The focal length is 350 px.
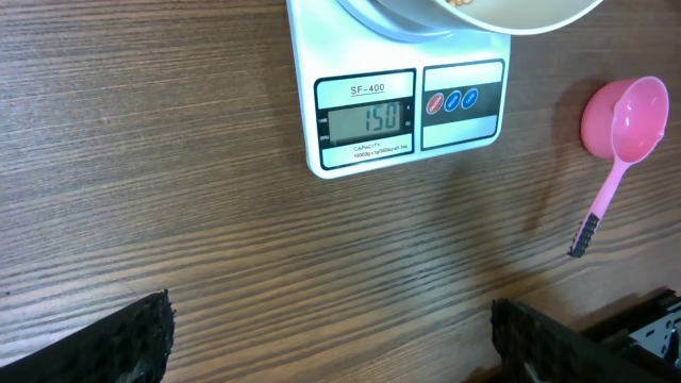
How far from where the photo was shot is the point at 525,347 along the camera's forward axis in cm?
8.4

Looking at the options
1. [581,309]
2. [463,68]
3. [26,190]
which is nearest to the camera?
[26,190]

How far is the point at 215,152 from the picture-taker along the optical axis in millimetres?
203

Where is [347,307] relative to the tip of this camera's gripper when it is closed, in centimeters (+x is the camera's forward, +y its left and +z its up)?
(17.1, -0.5, -5.5)

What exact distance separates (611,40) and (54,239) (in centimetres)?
43.9

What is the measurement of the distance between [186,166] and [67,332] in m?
0.118

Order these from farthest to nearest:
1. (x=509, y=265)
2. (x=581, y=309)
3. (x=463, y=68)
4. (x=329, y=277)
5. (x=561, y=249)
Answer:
(x=581, y=309), (x=561, y=249), (x=509, y=265), (x=329, y=277), (x=463, y=68)

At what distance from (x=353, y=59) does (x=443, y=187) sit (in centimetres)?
12.7

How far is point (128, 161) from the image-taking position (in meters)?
0.187

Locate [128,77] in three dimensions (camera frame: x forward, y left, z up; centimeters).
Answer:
(17.8, 11.1, 6.0)

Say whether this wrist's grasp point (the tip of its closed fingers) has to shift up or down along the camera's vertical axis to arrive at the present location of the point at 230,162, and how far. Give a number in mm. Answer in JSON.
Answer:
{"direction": "up", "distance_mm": 52}

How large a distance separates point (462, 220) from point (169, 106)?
22.9cm

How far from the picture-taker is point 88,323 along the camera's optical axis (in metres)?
0.200

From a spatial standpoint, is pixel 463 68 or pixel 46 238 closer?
pixel 46 238

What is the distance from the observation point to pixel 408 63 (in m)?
0.211

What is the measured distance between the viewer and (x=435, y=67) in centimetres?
21.9

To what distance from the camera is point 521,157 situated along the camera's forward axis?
0.968ft

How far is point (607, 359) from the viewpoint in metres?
0.063

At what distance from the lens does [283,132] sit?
0.705ft

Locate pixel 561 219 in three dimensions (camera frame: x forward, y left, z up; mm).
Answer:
(334, -214, -27)

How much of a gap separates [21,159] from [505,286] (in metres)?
0.369

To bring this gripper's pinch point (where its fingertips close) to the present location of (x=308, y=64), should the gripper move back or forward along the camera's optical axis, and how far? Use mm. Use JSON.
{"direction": "forward", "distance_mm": 94}

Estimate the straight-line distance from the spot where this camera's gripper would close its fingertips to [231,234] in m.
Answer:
0.141

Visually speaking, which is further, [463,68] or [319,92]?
[463,68]

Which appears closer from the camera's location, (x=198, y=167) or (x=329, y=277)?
(x=198, y=167)

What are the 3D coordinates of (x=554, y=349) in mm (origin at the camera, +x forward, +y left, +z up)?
(73, -46, -34)

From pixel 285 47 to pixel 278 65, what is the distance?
0.011 meters
